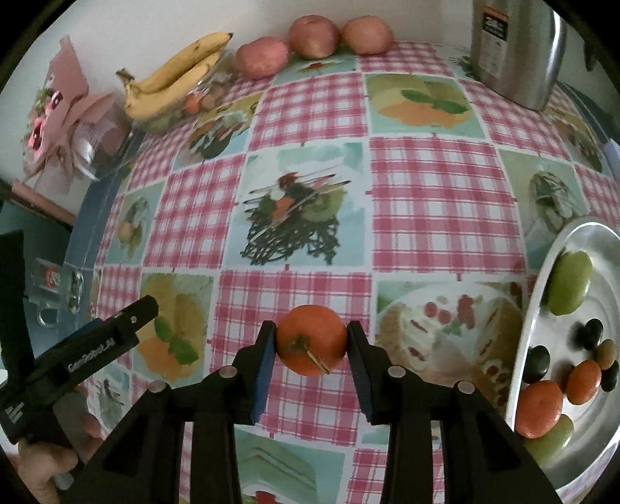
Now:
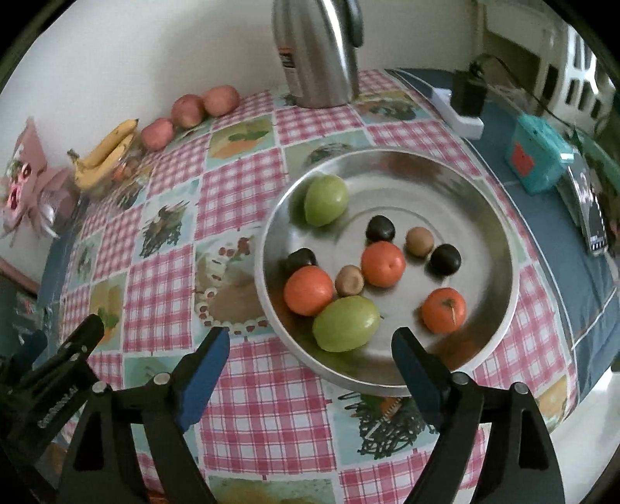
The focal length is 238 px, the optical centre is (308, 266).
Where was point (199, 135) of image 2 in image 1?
[338, 71]
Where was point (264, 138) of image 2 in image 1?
[465, 118]
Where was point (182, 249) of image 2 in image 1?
[347, 278]
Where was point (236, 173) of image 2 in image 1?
[435, 161]
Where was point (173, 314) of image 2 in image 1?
[323, 392]
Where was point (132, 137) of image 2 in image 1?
[220, 55]
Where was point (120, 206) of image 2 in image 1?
[196, 150]
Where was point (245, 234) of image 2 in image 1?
[469, 289]
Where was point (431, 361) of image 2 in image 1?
on the gripper
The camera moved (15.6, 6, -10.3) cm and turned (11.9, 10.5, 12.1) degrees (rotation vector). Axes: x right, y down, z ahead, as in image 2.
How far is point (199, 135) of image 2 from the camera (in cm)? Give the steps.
Same point in image 1: (338, 71)
Lens distortion: too large to triangulate
Estimated depth ≈ 37.5 cm
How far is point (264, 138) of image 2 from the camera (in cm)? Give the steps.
Same point in image 1: (465, 118)
Lens distortion: too large to triangulate
Estimated depth ≈ 31.8 cm
